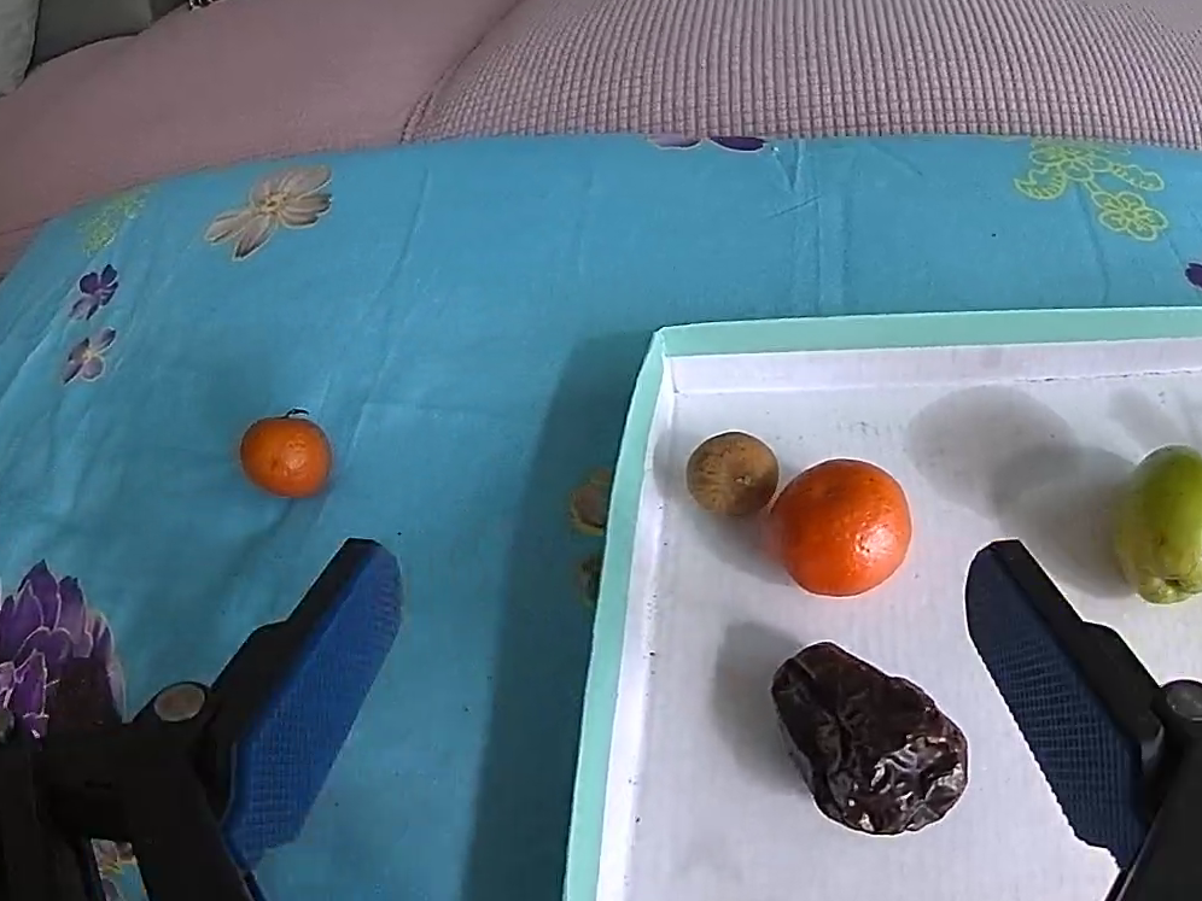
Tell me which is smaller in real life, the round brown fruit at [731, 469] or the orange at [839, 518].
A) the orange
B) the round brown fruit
B) the round brown fruit
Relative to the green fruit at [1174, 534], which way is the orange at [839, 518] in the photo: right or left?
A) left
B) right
A) left
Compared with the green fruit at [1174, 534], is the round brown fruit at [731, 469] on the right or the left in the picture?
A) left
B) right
A) left
